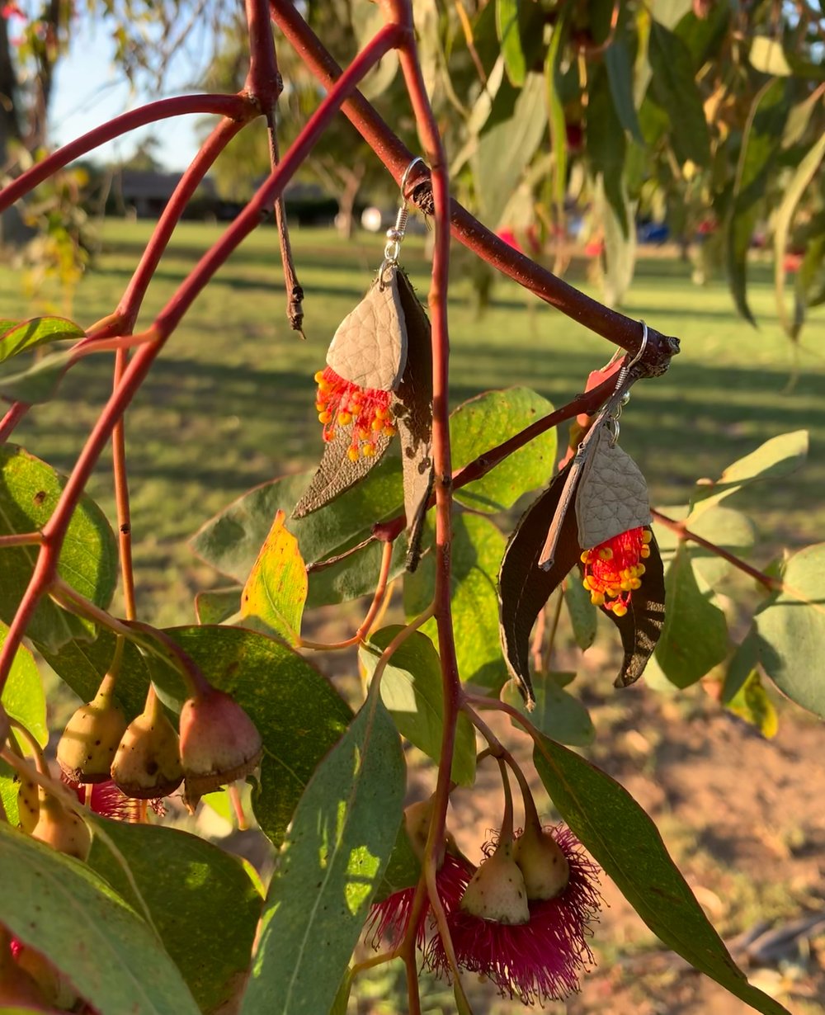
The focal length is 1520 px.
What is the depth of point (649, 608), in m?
0.291
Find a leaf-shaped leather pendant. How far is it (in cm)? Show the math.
Location: (415, 417)
Edges: (403, 273), (415, 568)
Apparent size = sqrt((415 - 403)^2 + (568 - 273)^2) = 295 px
Actual size ≈ 5.2 cm
Distance from the camera = focal length * actual size / apparent size = 1520 * 5.2 / 295 = 26.8 cm
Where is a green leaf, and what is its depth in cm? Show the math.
Location: (752, 181)
Edges: (737, 309), (775, 78)
Apparent size = sqrt((775 - 737)^2 + (309 - 78)^2) = 234 px
Actual size ≈ 9.1 cm
Distance from the camera = focal length * actual size / apparent size = 1520 * 9.1 / 234 = 59.1 cm
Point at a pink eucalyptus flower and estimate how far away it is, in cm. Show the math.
Location: (533, 941)
Edges: (445, 975), (598, 890)
Apparent size = sqrt((598 - 445)^2 + (975 - 890)^2) = 175 px
Actual size ≈ 3.4 cm
Distance from the camera = focal length * actual size / apparent size = 1520 * 3.4 / 175 = 29.5 cm
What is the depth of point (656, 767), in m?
0.832
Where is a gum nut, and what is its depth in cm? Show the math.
Location: (497, 890)
Edges: (497, 922), (499, 846)
Apparent size = sqrt((499 - 497)^2 + (922 - 846)^2) = 76 px
Actual size ≈ 1.4 cm
Distance from the camera = focal length * actual size / apparent size = 1520 * 1.4 / 76 = 28.0 cm
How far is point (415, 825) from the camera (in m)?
0.294
